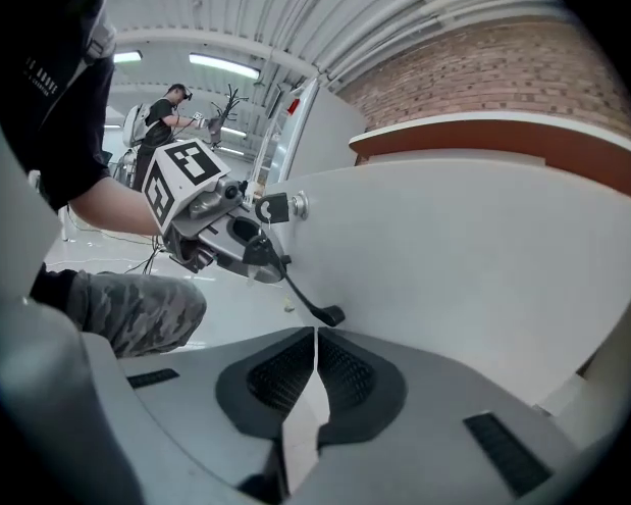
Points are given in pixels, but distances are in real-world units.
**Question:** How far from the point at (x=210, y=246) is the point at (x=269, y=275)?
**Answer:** Estimated: 7.1 cm.

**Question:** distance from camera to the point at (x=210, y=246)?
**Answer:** 14.4 cm.

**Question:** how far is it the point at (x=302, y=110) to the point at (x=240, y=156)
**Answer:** About 694.5 cm.

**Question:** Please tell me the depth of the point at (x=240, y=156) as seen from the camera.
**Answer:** Close to 594.7 cm.

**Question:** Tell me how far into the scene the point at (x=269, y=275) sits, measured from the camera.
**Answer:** I'd say 17.0 cm.

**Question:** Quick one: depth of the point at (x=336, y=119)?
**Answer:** Roughly 96.9 cm.

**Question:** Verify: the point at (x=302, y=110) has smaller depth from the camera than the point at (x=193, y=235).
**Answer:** no

